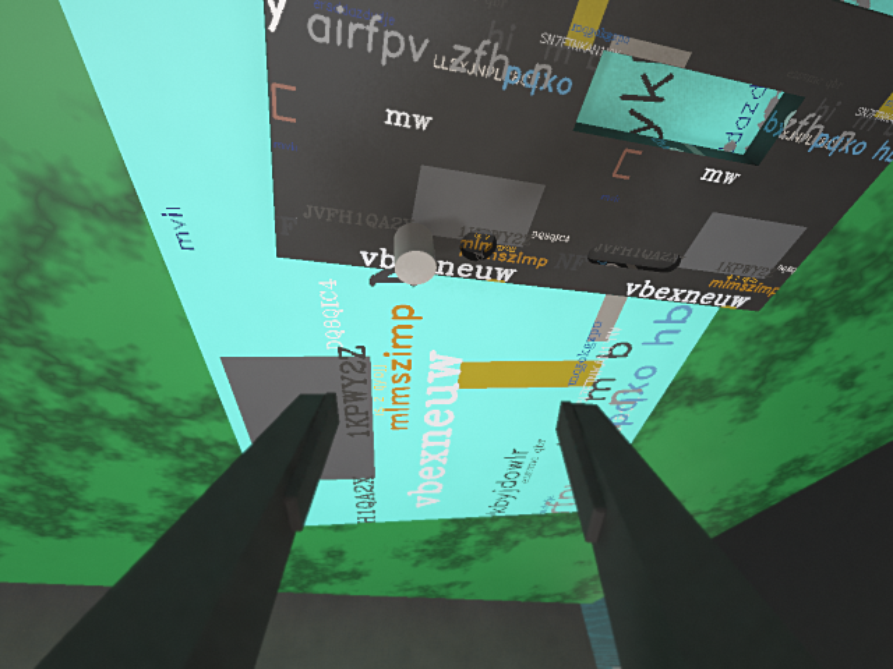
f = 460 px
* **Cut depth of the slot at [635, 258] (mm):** 3
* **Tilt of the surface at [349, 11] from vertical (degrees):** 90
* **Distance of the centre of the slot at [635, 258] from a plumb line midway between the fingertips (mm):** 87
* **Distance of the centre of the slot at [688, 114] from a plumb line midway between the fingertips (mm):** 92
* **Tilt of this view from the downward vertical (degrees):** 45
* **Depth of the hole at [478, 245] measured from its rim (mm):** 6
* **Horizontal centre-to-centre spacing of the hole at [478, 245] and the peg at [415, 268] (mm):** 25
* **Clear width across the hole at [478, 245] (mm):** 14
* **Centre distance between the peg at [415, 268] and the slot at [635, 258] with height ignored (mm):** 90
